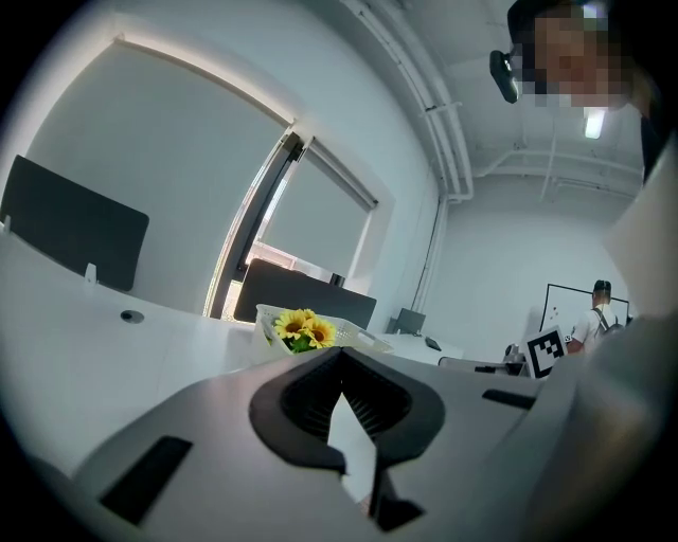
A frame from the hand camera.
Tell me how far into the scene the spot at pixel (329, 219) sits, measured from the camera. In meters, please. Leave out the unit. 0.974
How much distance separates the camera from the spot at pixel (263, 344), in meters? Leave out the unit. 0.306
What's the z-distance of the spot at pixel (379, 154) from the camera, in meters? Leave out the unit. 0.936
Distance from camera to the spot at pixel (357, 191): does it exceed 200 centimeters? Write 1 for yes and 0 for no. 0
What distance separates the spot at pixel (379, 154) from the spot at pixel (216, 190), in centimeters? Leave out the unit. 99.8
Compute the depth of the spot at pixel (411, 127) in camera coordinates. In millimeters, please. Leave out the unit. 1193
